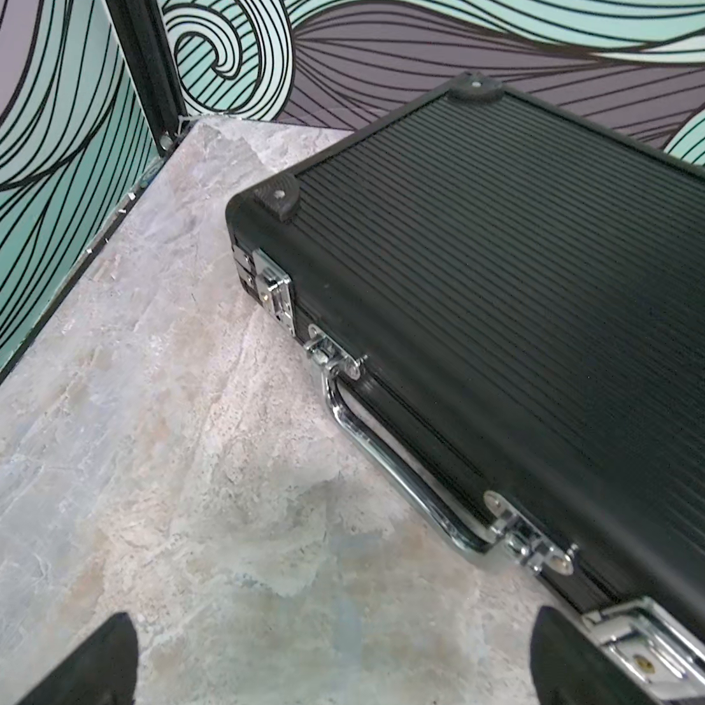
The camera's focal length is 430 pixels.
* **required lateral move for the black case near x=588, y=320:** right
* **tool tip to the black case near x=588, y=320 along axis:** 105 millimetres
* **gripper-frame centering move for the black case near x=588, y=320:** right 105 millimetres, up 29 millimetres
